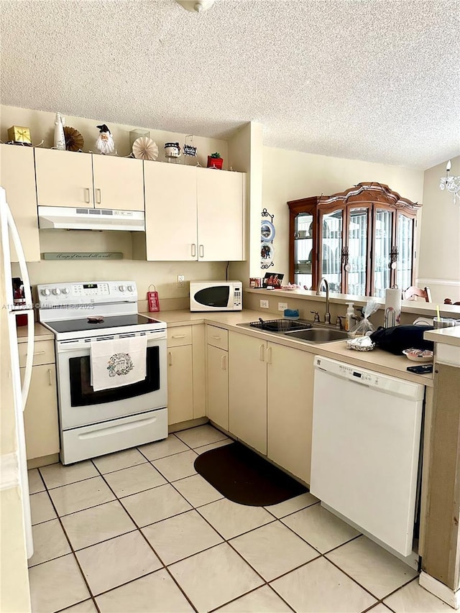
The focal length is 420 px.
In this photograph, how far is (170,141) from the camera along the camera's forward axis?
3.64 m

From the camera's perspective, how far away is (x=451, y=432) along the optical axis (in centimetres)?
162

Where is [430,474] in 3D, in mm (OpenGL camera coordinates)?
(812, -682, -1701)

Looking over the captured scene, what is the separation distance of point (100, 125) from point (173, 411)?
234 cm

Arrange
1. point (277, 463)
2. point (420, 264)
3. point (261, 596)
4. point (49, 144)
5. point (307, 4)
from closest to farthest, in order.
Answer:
1. point (261, 596)
2. point (307, 4)
3. point (277, 463)
4. point (49, 144)
5. point (420, 264)

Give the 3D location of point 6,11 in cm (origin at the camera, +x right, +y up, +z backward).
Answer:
(-112, 147, -210)

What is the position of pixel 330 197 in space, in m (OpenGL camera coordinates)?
(1.06, 1.15, -4.43)

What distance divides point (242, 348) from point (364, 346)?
970 millimetres

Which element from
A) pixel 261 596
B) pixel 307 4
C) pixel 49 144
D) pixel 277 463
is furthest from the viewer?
pixel 49 144

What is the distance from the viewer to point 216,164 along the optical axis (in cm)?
373

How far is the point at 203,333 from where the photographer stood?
3.35 metres

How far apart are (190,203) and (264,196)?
1.23 metres

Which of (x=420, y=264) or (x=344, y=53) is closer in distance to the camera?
(x=344, y=53)

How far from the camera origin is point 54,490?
250 centimetres

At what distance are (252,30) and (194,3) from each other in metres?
0.43

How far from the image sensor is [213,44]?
2.49m

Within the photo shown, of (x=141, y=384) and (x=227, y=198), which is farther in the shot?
(x=227, y=198)

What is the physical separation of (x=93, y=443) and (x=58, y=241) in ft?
5.11

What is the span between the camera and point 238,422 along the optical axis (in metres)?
3.00

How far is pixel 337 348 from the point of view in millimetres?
2236

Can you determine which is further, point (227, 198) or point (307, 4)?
point (227, 198)

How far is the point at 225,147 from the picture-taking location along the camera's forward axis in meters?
4.07

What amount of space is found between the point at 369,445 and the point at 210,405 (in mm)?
1651
